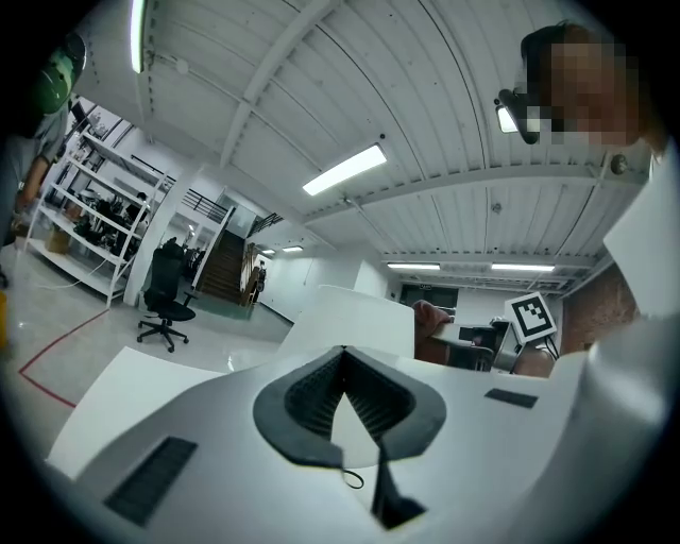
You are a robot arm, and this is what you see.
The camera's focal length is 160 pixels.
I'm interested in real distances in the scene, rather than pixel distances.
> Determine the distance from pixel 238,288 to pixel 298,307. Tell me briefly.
Approximately 1.87 m.
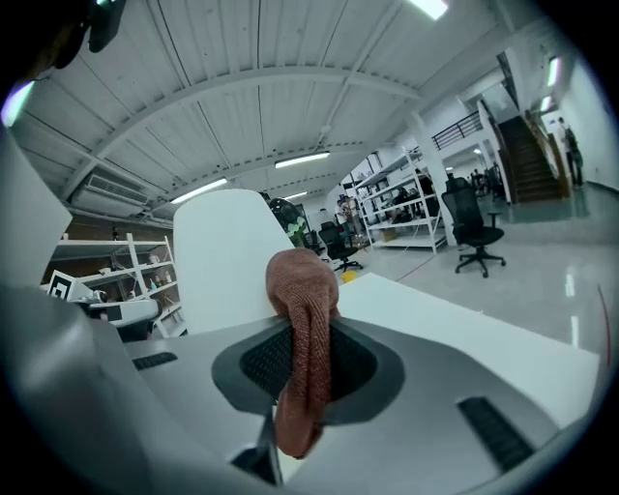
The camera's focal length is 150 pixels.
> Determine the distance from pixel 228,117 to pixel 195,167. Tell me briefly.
Approximately 1.31 m.
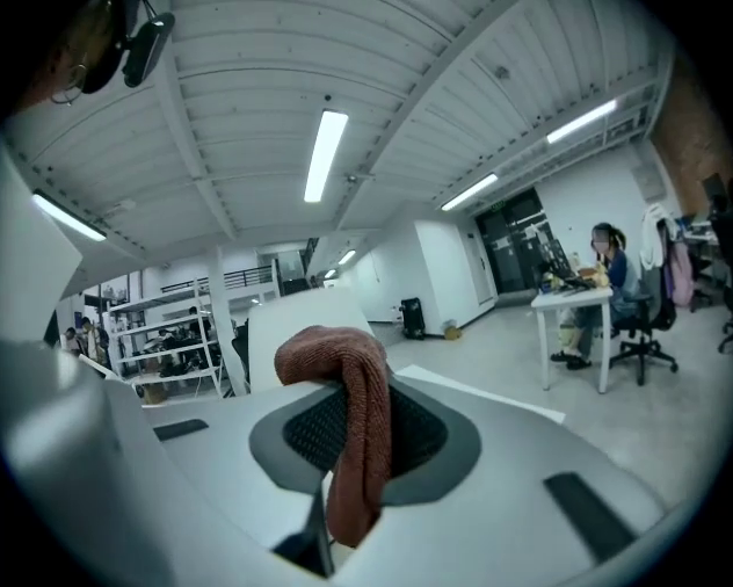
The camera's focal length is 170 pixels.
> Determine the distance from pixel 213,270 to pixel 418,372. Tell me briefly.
Approximately 3.44 m.
